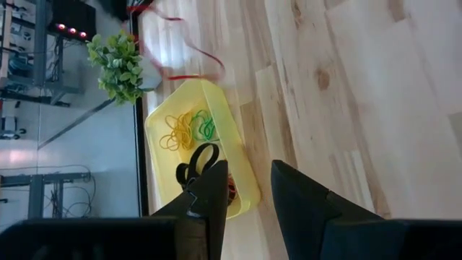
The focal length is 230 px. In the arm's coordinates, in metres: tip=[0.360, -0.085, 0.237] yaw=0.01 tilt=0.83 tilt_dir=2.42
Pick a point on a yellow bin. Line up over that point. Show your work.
Yellow bin: at (198, 96)
Where the gripper would land: (364, 170)
Error right in the image ≈ -0.283 m
Error up in the image ≈ 0.152 m
Image right, in the arm's axes = (cos(yaw), sin(yaw)) = (cos(0.01), sin(0.01)) = (1.000, 0.010)
Image up, in the arm's axes = (-sin(yaw), cos(yaw)) = (-0.010, 1.000)
Move = error right × image right + error up × image up = -0.283 × (1.000, 0.010) + 0.152 × (-0.010, 1.000) = (-0.285, 0.149) m
Goal = tip + move = (0.360, -0.085) + (-0.285, 0.149) = (0.075, 0.064) m
Length of the move = √((-0.285)² + 0.149²) = 0.322 m
Already lined up (within 0.02 m)? 0.322 ≥ 0.02, so no
